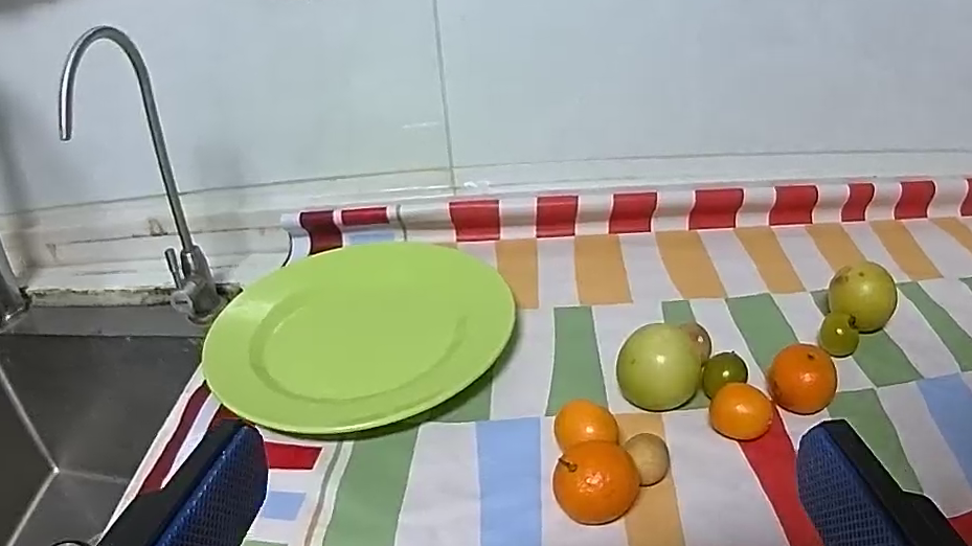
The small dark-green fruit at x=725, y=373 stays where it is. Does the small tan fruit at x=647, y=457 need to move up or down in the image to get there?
up

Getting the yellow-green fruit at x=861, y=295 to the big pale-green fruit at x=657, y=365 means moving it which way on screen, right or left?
left

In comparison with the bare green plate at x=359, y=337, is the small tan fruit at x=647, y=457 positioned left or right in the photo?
right

